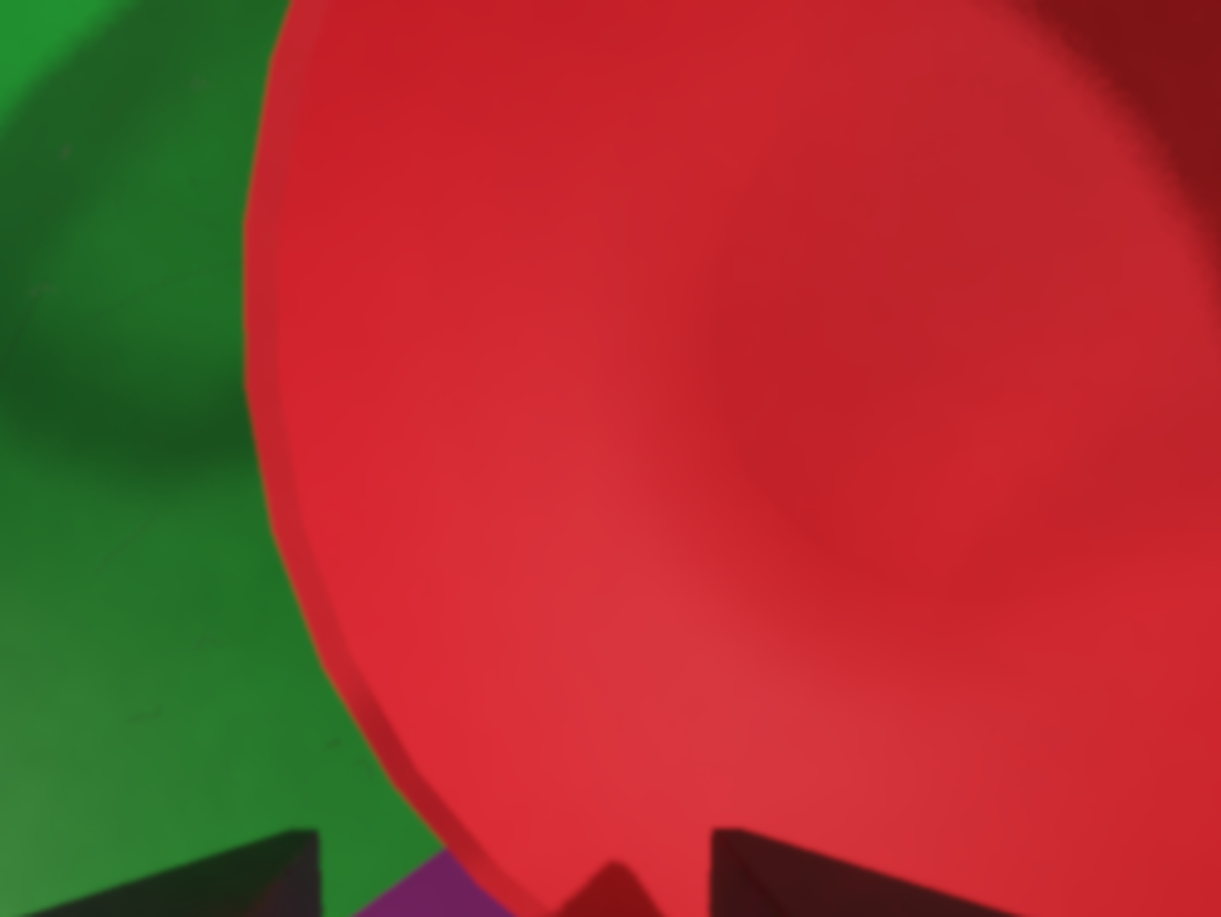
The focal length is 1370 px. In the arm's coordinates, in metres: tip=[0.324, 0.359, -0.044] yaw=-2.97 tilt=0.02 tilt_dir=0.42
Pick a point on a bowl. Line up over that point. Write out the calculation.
Bowl: at (825, 453)
Spot straight below the gripper: (516, 863)
Error right in the picture ≈ 0.036 m
Error up in the picture ≈ 0.038 m
Picture right, in the arm's axes = (cos(yaw), sin(yaw)) = (cos(-2.97), sin(-2.97)) = (-0.985, -0.171)
Picture up, in the arm's axes = (-sin(yaw), cos(yaw)) = (0.171, -0.985)
Move = error right × picture right + error up × picture up = 0.036 × (-0.985, -0.171) + 0.038 × (0.171, -0.985) = (-0.029, -0.044) m
Target = tip + move = (0.324, 0.359) + (-0.029, -0.044) = (0.295, 0.315) m
Distance to move = √((-0.029)² + (-0.044)²) = 0.053 m
Lined up already (within 0.02 m)? 0.053 ≥ 0.02, so no
